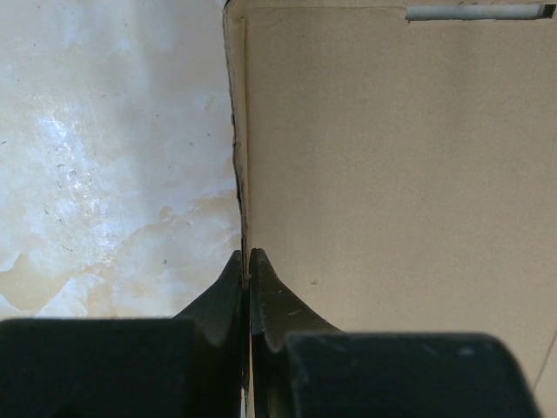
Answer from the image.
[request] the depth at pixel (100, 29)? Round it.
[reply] approximately 13 cm
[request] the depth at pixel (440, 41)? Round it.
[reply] approximately 15 cm
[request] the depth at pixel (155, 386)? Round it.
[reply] approximately 3 cm
